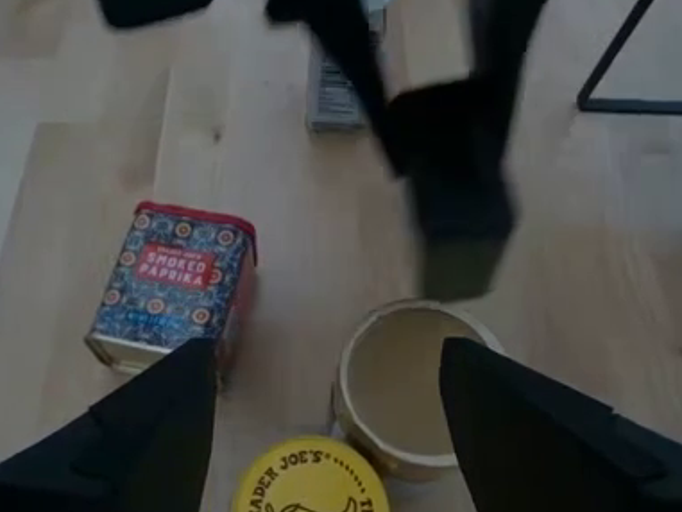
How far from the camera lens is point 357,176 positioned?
37.7 cm

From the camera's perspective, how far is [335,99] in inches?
14.44

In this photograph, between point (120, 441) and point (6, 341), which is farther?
point (6, 341)

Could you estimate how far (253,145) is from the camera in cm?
38.3

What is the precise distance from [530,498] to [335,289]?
258 millimetres

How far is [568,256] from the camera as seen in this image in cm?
36.1

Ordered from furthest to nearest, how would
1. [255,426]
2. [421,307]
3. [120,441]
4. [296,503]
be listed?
1. [255,426]
2. [421,307]
3. [296,503]
4. [120,441]

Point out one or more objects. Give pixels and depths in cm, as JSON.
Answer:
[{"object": "yellow lid", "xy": [310, 511], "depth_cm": 17.2}, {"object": "canister", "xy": [414, 384], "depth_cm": 19.7}]

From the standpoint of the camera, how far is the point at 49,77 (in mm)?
398

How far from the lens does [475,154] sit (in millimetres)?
191

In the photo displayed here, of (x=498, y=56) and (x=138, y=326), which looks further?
(x=138, y=326)

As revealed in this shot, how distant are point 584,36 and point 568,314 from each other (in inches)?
9.48

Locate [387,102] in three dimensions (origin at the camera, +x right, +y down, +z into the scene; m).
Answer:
(0.015, -0.051, 0.197)

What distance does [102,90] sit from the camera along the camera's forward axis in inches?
15.62

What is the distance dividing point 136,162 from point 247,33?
143 mm

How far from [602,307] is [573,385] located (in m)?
0.053

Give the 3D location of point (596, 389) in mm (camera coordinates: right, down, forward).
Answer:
(132, 70, 320)

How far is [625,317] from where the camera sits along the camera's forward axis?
0.344 metres
